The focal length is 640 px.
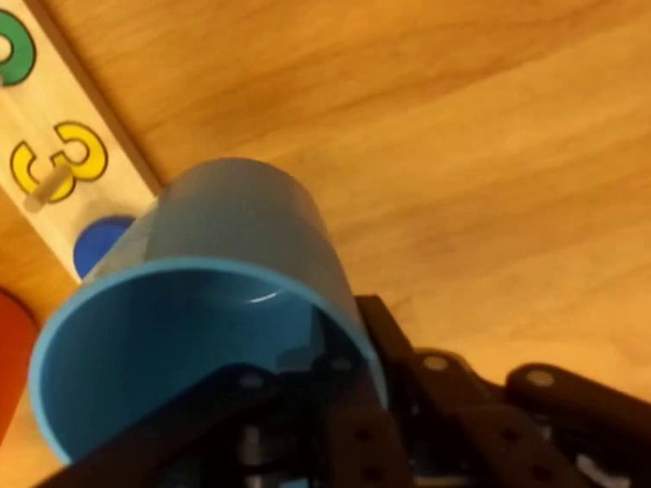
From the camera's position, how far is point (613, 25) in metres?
0.23

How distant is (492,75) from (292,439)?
160 mm

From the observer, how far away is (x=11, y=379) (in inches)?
10.15

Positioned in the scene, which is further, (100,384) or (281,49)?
(281,49)

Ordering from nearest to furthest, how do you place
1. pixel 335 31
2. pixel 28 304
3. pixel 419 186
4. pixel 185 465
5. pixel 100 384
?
pixel 185 465
pixel 100 384
pixel 335 31
pixel 419 186
pixel 28 304

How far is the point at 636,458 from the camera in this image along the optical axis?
0.11 meters

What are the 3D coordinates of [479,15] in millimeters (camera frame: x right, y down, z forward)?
(50, -76, 223)

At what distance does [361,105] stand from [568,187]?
84 millimetres

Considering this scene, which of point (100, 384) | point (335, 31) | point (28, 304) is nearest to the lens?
point (100, 384)

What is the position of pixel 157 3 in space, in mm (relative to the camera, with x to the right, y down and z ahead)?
(-59, -85, 221)

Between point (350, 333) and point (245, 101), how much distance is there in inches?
5.27

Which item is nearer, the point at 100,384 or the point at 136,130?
the point at 100,384

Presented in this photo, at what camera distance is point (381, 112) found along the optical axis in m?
0.24

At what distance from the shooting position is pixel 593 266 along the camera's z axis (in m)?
0.27

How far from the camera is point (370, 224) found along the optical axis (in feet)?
0.86

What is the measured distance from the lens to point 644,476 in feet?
0.36

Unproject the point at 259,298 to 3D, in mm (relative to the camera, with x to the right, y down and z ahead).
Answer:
(-22, 18, 212)

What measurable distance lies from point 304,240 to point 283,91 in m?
0.10

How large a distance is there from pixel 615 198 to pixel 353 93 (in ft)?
0.35

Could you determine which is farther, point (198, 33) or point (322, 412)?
point (198, 33)

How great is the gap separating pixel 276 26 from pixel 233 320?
0.10m

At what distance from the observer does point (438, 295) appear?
10.88 inches

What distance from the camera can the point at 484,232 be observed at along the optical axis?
0.26m
